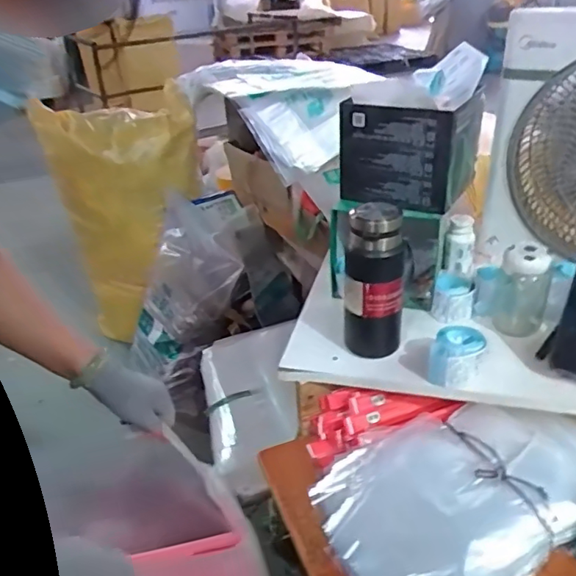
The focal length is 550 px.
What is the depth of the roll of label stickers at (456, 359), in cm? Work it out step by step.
Endpoints: (456, 325), (456, 387)
Real span ≈ 8.4 cm
Apparent span = 387 − 325 = 62 px
Depth = focal length × real span ÷ apparent span = 550 × 8.4 ÷ 62 = 74.5 cm
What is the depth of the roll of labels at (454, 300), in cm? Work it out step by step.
Endpoints: (445, 271), (445, 323)
Real span ≈ 8.3 cm
Apparent span = 323 − 271 = 52 px
Depth = focal length × real span ÷ apparent span = 550 × 8.3 ÷ 52 = 87.8 cm
